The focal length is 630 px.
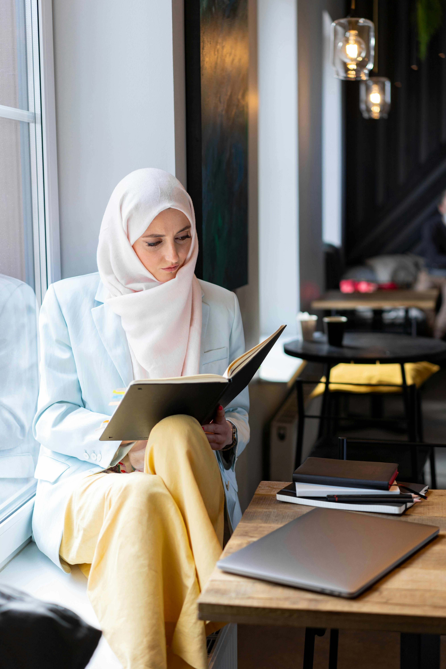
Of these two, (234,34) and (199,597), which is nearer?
(199,597)

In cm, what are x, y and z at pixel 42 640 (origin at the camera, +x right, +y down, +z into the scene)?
(-34, 58, 120)

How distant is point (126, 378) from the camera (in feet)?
4.93

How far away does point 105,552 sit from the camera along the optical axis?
1.16m

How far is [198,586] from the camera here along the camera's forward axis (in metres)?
1.11

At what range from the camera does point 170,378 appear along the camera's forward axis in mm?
1065

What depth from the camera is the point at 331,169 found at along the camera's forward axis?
6.18 metres

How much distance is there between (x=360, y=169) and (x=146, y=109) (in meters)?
5.54

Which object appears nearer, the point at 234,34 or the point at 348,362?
the point at 234,34

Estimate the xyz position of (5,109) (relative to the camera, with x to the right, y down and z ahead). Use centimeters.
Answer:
(-53, -54, 152)

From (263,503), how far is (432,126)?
21.1ft

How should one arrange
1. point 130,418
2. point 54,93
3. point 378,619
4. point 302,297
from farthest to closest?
point 302,297 → point 54,93 → point 130,418 → point 378,619

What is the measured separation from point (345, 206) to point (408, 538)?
248 inches

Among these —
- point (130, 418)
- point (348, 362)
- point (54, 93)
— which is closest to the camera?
point (130, 418)

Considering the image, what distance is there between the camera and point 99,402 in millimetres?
1509

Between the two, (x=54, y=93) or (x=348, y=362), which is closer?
(x=54, y=93)

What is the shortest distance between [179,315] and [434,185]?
19.5 ft

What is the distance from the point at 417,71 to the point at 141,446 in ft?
20.8

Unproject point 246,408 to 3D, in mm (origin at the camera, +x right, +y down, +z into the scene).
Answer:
(63, 196, 1678)

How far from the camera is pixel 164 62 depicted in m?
1.69

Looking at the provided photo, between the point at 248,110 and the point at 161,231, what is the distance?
4.21ft

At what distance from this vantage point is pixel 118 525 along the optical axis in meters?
1.13

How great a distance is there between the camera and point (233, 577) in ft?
2.81
